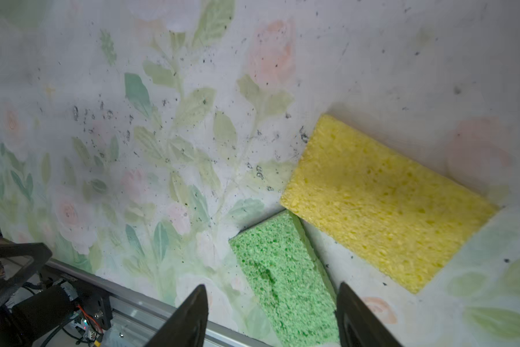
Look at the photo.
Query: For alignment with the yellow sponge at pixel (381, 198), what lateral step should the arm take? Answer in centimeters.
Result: Right: 7.8 centimeters
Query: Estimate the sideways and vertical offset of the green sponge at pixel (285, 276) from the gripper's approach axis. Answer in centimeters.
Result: Right: 1.4 centimeters / down: 5.9 centimeters
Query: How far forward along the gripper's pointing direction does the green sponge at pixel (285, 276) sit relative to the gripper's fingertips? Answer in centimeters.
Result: 5.8 centimeters
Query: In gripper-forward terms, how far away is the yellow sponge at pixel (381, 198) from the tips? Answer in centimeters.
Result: 5.4 centimeters
